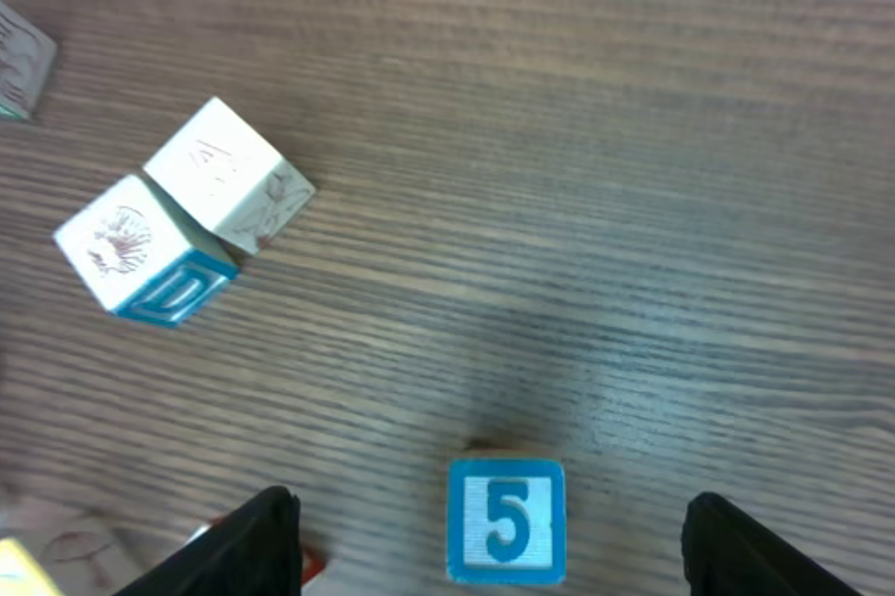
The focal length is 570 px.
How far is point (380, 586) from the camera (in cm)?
17.1
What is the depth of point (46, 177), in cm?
20.0
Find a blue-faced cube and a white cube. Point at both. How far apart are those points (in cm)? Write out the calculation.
Blue-faced cube: at (154, 264), depth ≈ 16.0 cm
White cube: at (224, 173), depth ≈ 16.4 cm
Difference across the image ≈ 3.2 cm
Depth difference = 16.4 - 16.0 = 0.4 cm
Distance = sqrt(difference across the image^2 + depth difference^2) = sqrt(3.2^2 + 0.4^2) = 3.2 cm
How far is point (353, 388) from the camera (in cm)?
18.2
